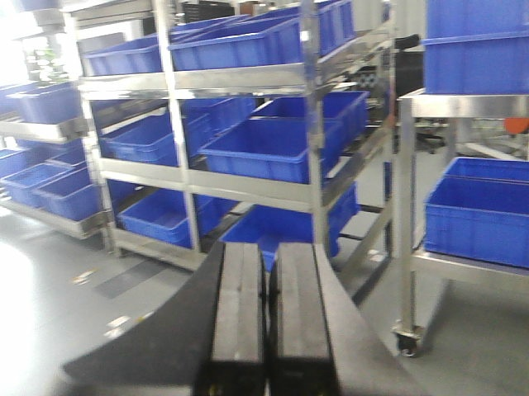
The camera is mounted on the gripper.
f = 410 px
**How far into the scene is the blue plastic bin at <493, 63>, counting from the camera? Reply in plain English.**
I'd estimate 106cm.

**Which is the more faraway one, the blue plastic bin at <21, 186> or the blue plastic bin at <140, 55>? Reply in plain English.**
The farther one is the blue plastic bin at <21, 186>.

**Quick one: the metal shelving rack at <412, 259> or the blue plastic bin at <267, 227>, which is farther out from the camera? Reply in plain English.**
It would be the blue plastic bin.

